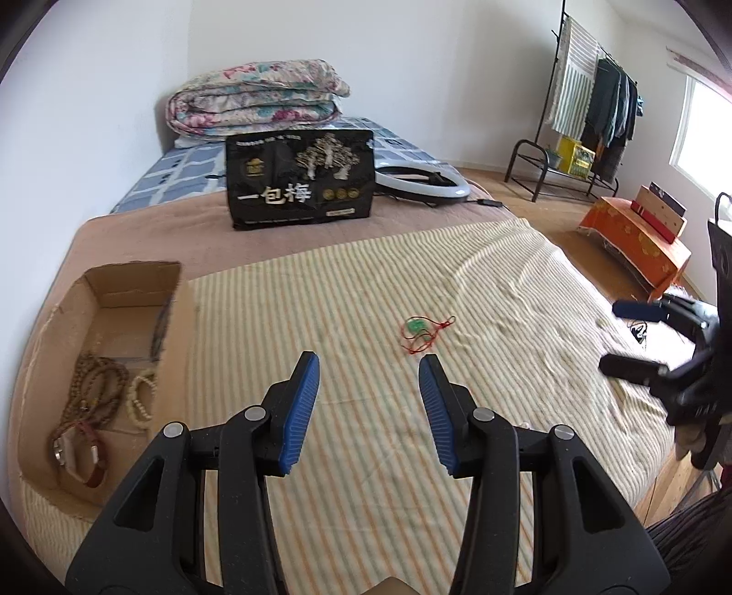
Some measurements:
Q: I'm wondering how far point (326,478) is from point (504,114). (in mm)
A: My estimate is 2371 mm.
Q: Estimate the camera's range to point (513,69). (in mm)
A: Roughly 1403 mm from the viewpoint.
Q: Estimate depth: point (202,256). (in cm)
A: Close to 35.4 cm.
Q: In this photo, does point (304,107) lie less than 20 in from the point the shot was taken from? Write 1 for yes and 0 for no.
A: 0
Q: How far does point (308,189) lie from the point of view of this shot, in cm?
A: It's 41.4 cm away.
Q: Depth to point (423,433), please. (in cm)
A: About 21.4 cm.
